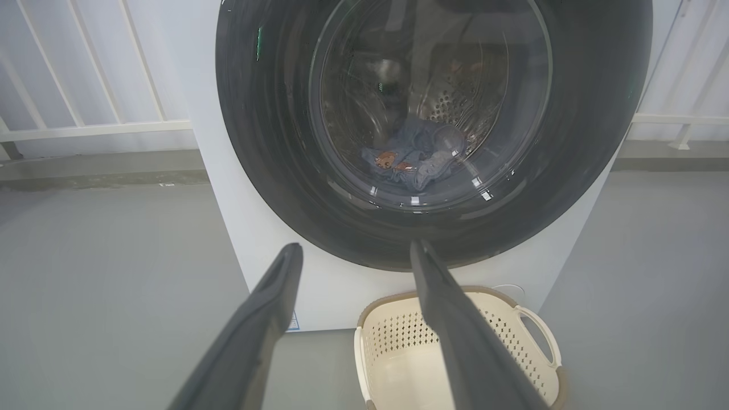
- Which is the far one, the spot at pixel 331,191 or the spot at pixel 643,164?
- the spot at pixel 643,164
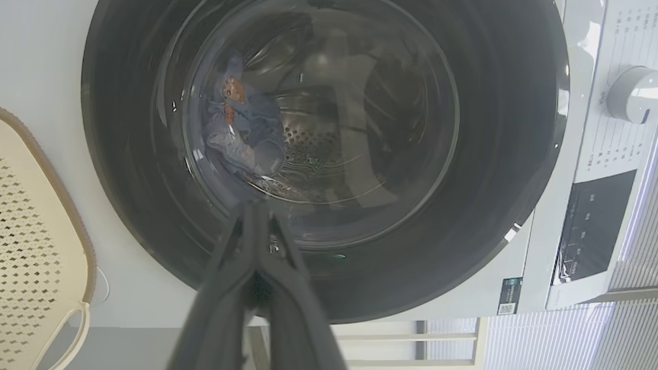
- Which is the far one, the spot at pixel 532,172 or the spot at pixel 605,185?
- the spot at pixel 605,185
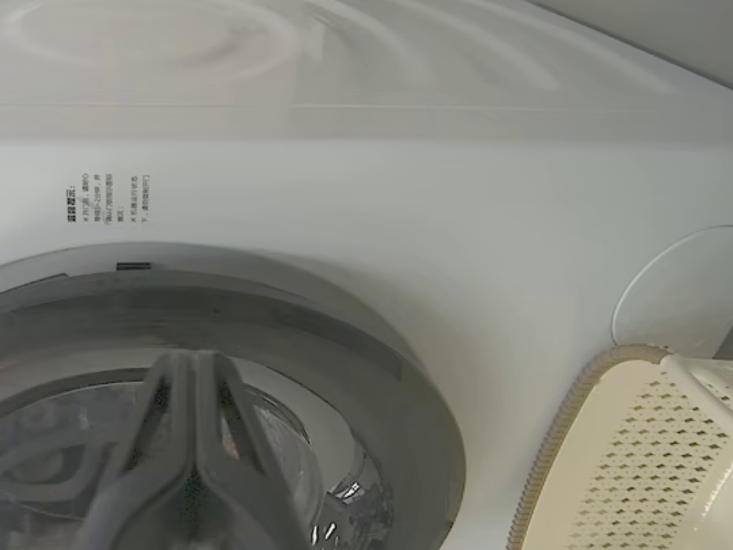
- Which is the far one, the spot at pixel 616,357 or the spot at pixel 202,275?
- the spot at pixel 616,357
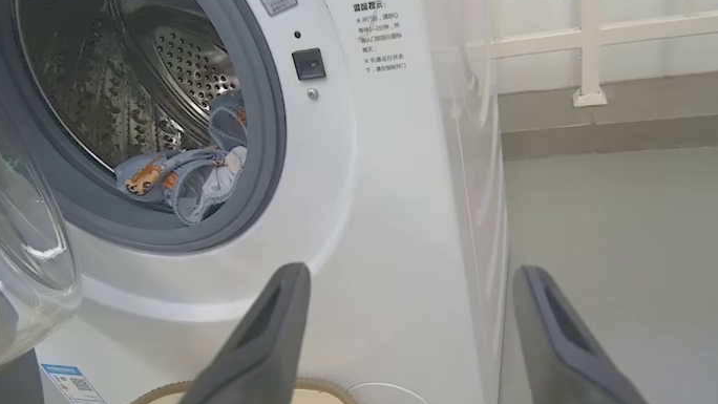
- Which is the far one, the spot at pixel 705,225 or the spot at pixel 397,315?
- the spot at pixel 705,225
